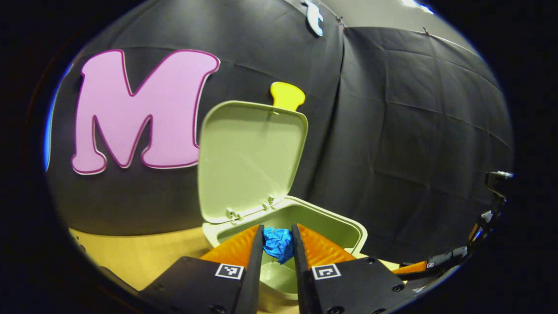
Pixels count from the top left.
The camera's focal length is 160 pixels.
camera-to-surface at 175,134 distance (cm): 27.2
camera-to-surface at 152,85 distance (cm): 20.2
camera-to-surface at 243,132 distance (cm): 18.3
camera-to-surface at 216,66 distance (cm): 27.5
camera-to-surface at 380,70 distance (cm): 45.5
